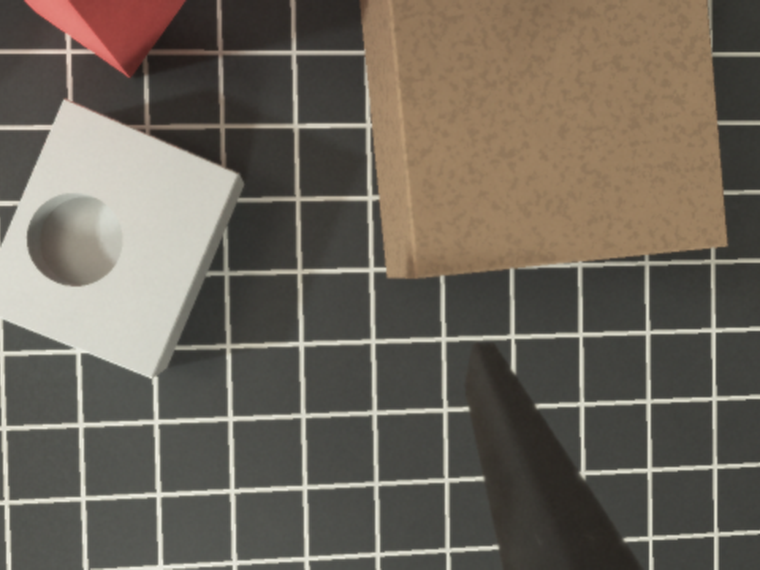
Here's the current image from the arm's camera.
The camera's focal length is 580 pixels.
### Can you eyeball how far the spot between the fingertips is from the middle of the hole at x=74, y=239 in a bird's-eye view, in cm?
6 cm

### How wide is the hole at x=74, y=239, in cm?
3 cm

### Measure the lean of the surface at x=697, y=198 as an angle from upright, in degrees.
90 degrees

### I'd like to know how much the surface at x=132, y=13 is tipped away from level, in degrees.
90 degrees

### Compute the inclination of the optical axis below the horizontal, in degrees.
81 degrees

